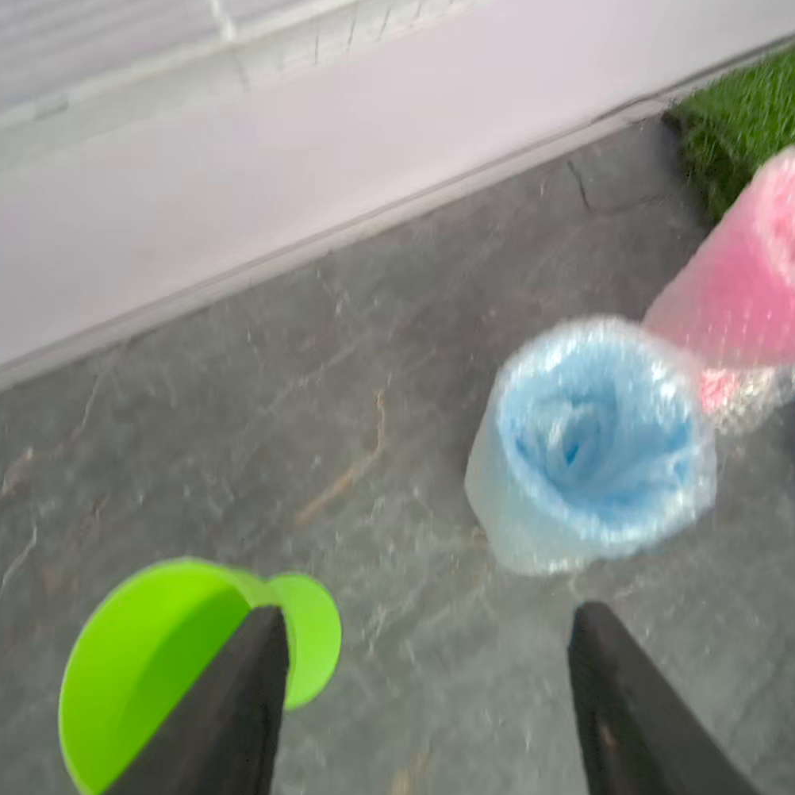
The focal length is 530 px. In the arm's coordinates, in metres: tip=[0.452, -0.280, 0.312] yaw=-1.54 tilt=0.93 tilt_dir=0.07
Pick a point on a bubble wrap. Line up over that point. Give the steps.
Bubble wrap: pixel (593, 461)
Going straight down, the gripper lands at: (442, 620)
Offset right in the image ≈ 0.077 m
Offset up in the image ≈ 0.066 m
Image right, in the arm's axes = (cos(yaw), sin(yaw)) = (cos(-1.54), sin(-1.54)) = (0.031, -1.000)
Image up, in the arm's axes = (-sin(yaw), cos(yaw)) = (1.000, 0.031)
Move = offset right × image right + offset up × image up = 0.077 × (0.031, -1.000) + 0.066 × (1.000, 0.031) = (0.068, -0.075) m
Target = tip + move = (0.452, -0.280) + (0.068, -0.075) = (0.520, -0.355) m
Distance to move = √(0.068² + (-0.075)²) = 0.101 m
Lined up already (within 0.02 m)? 0.101 ≥ 0.02, so no
